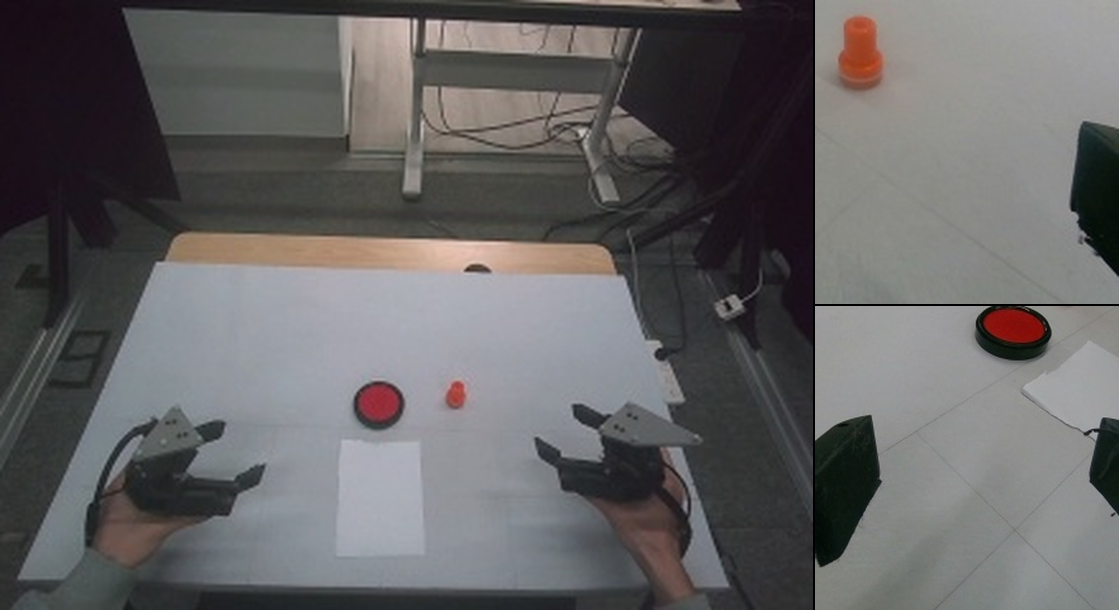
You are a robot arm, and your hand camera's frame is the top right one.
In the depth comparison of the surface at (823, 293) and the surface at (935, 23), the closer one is the surface at (823, 293).
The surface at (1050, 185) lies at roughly 21.3 centimeters from the camera.
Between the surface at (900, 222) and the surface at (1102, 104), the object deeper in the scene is the surface at (1102, 104).
